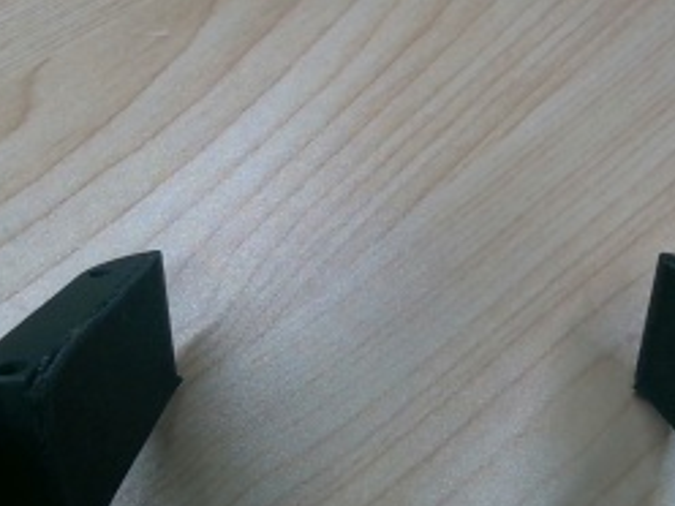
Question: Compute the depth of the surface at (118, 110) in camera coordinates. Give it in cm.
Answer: Depth: 13.1 cm.

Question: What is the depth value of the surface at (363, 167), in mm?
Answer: The surface at (363, 167) sits about 122 mm away.

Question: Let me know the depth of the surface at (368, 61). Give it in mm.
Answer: I'd estimate 136 mm.

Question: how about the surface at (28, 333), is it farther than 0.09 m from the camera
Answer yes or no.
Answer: No.

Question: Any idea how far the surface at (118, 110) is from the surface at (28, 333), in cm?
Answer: Best guess: 7.7 cm.

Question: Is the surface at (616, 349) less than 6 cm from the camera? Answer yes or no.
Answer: No.

